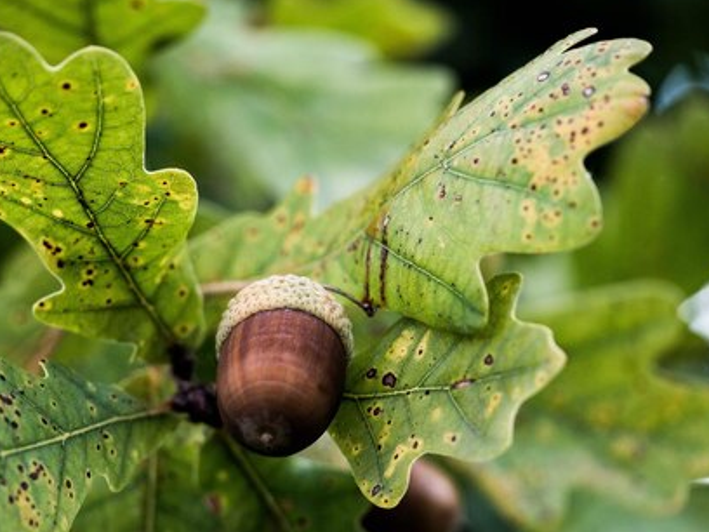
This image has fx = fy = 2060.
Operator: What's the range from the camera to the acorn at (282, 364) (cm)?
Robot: Roughly 26.5 cm.
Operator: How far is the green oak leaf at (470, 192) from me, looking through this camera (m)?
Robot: 0.272 m.
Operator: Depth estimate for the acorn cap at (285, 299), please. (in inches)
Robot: About 10.9 in from the camera.
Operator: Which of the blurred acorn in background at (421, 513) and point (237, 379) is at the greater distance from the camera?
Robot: Probably the blurred acorn in background at (421, 513).
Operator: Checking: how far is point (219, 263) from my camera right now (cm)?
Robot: Point (219, 263) sits about 31.7 cm away.
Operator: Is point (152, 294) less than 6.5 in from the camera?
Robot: no
